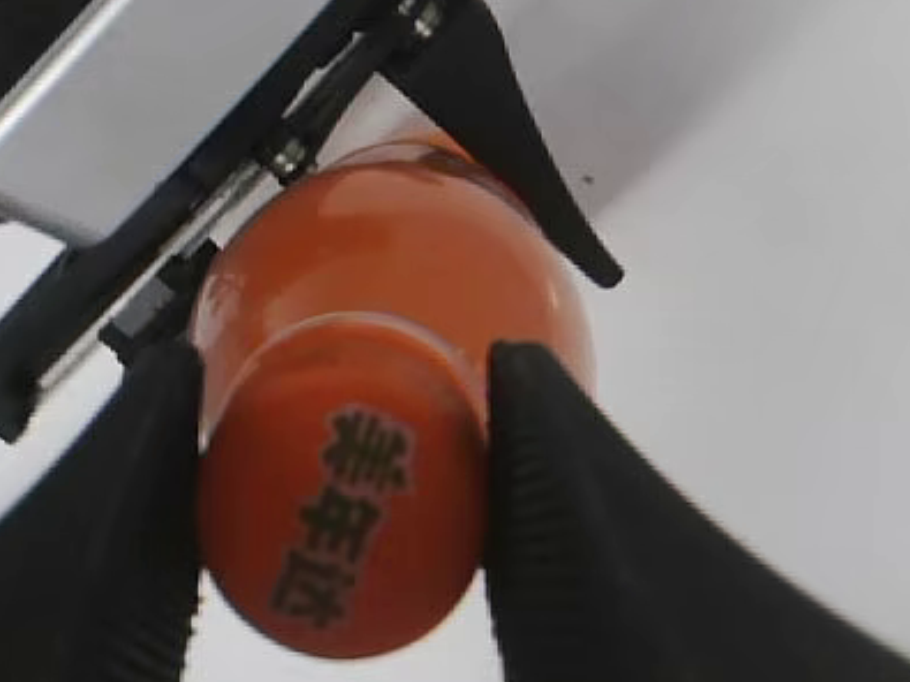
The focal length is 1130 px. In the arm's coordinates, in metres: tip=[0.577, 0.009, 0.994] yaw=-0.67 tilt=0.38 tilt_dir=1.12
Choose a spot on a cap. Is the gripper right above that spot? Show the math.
Cap: pixel (344, 489)
Spot straight below the gripper: (348, 432)
Offset right in the picture ≈ 0.001 m
Offset up in the picture ≈ 0.000 m
Picture right, in the arm's axes = (cos(yaw), sin(yaw)) = (cos(-0.67), sin(-0.67)) = (0.784, -0.621)
Picture up, in the arm's axes = (-sin(yaw), cos(yaw)) = (0.621, 0.784)
Move = offset right × picture right + offset up × picture up = 0.001 × (0.784, -0.621) + 0.000 × (0.621, 0.784) = (0.001, -0.001) m
Target = tip + move = (0.577, 0.009) + (0.001, -0.001) = (0.578, 0.008) m
Distance to move = √(0.001² + (-0.001)²) = 0.001 m
Lined up (within 0.02 m)? 0.001 < 0.02, so yes
